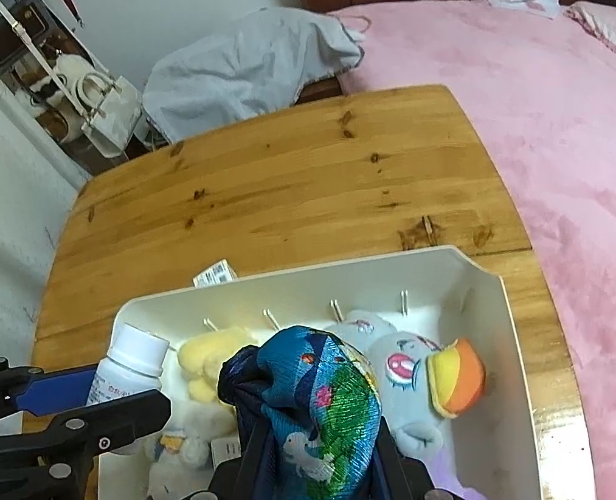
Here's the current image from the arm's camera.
1. camera to the blue patterned cloth pouch at pixel (321, 432) distance pls
a: 88 centimetres b: 9 centimetres c: 42 centimetres d: 20 centimetres
b
2. Determine whether the surface at (197, 111) is located at a distance greater than 60 centimetres from the camera.
a: No b: Yes
b
3. From where this photo was taken, how far away is the surface at (593, 448)?
a: 82 centimetres b: 137 centimetres c: 49 centimetres d: 30 centimetres
d
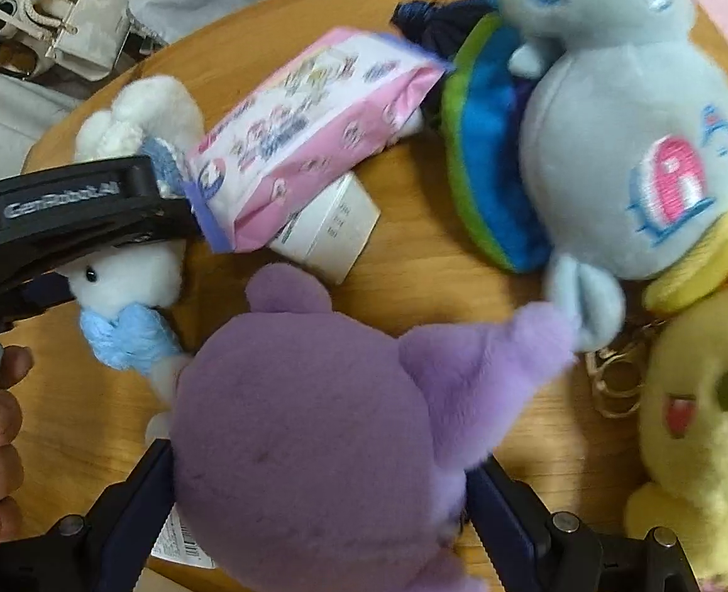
4. camera to the surface at (400, 187) distance pls
a: 18 centimetres b: 8 centimetres
a
5. Determine whether the round purple plush toy at pixel (312, 460) is located at a distance greater than 4.2 centimetres from the camera.
a: Yes b: No
a
6. From where this photo was taken, how far away is the round wooden bench at pixel (405, 221)?
a: 17 centimetres b: 26 centimetres
a
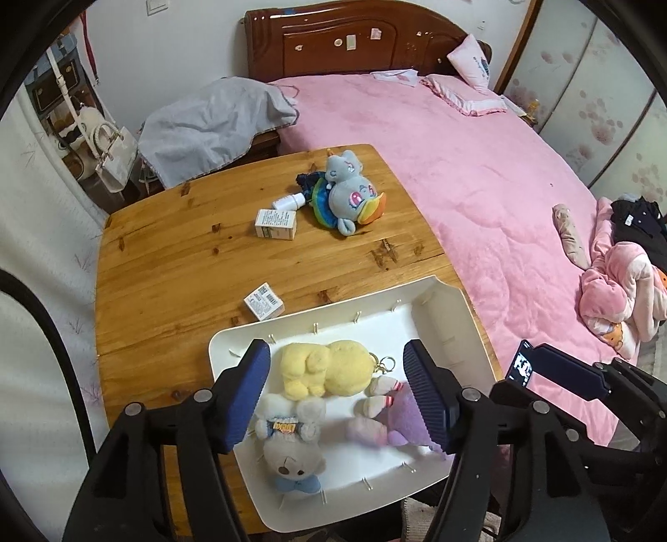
7. camera to the white tray at pixel (441, 300) distance pls
a: 16 centimetres b: 4 centimetres c: 8 centimetres d: 31 centimetres
d
8. Determine whether the surface at (281, 425) is located at a distance greater than 40 centimetres from the camera.
a: No b: Yes
a
9. From where this photo was taken, how far away is the surface at (263, 317)?
a: 30 centimetres b: 15 centimetres
a
